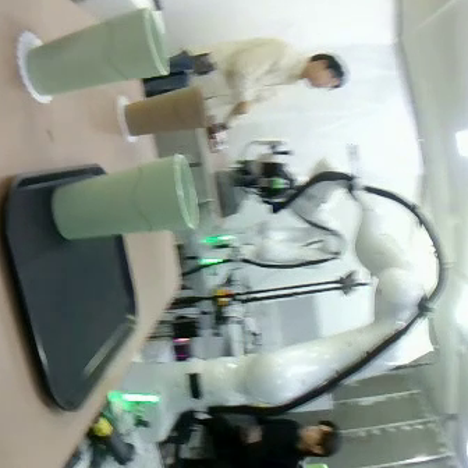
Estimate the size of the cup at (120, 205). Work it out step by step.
Real size: about 17.2 cm
Edges: (54, 220), (194, 189)
Apparent size = sqrt((194 - 54)^2 + (220 - 189)^2) = 143 px
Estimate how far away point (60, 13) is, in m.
0.668
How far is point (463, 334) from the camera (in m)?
3.702
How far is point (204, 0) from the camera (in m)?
2.701
